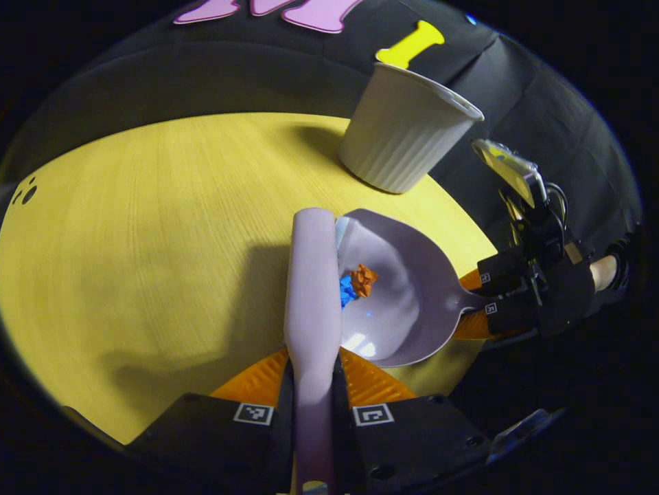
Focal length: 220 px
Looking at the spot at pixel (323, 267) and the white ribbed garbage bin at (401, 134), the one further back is the white ribbed garbage bin at (401, 134).
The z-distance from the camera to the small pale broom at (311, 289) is one hundred twenty-four millimetres.
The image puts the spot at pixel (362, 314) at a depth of two hundred eleven millimetres.
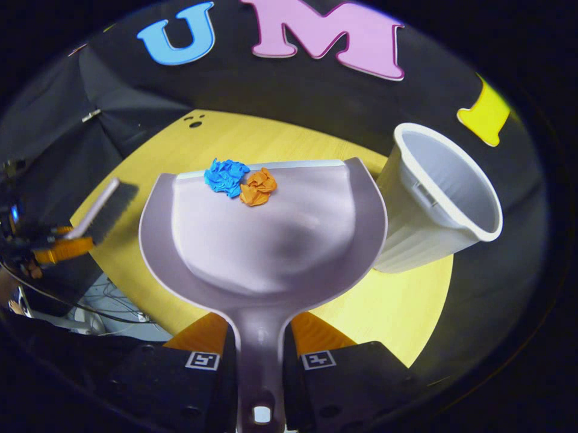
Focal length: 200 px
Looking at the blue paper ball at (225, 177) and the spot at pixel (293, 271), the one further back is the blue paper ball at (225, 177).
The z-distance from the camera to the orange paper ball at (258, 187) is one hundred seventy-four millimetres.
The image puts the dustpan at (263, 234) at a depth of one hundred sixty-six millimetres.
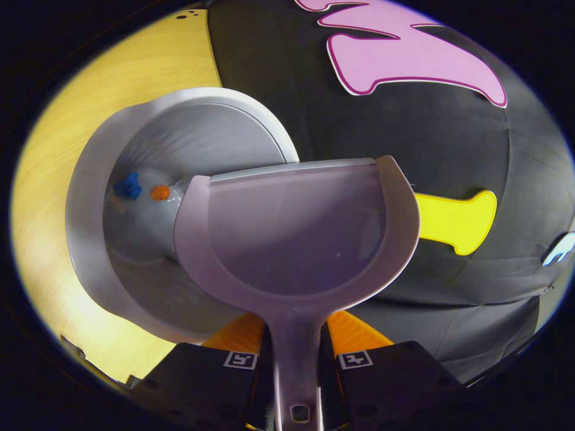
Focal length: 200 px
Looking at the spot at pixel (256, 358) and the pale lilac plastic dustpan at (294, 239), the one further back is the pale lilac plastic dustpan at (294, 239).
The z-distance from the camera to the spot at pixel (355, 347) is sixty-eight millimetres.
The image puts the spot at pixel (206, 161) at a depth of one hundred eighty-four millimetres.
